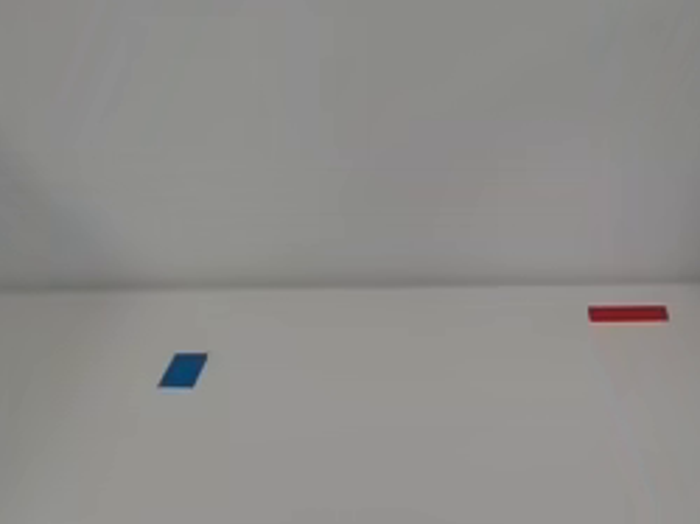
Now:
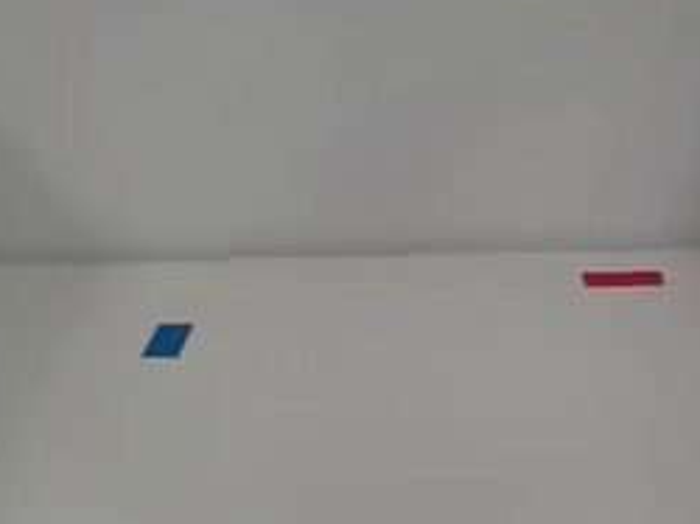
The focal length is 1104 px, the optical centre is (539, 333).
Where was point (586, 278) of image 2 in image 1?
[591, 312]
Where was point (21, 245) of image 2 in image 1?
[38, 272]
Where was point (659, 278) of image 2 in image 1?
[664, 313]
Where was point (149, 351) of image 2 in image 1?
[165, 381]
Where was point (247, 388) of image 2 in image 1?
[259, 419]
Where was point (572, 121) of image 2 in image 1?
[580, 159]
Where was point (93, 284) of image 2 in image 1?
[109, 312]
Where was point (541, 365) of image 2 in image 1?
[547, 400]
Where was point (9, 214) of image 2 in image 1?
[28, 242]
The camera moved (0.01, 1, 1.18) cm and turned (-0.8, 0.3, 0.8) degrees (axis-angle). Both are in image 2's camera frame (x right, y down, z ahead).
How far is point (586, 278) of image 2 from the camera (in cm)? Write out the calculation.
Match in image 1: (591, 312)
Lens distortion: small
Corrected for the turn = (591, 312) rotated by (0.8, -0.3, -0.8) degrees = (585, 296)
Shift in y = 296 − 278 = 18 px
Pixels from centre = 296 − 333 = -37 px
Depth = (focal length × move down − pixels from centre × move ahead) / shift = (1104 × 1 − (-37) × 1.18) / 18 = (1104 − (-43.66)) / 18 = 1147.66 / 18 = 63.8 cm
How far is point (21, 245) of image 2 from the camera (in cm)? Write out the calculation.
Match in image 1: (38, 272)
Lens distortion: small
Corrected for the turn = (38, 272) rotated by (0.8, -0.3, -0.8) degrees = (30, 263)
Shift in y = 263 − 245 = 18 px
Pixels from centre = 263 − 333 = -70 px
Depth = (focal length × move down − pixels from centre × move ahead) / shift = (1104 × 1 − (-70) × 1.18) / 18 = (1104 − (-82.6)) / 18 = 1186.6 / 18 = 65.9 cm
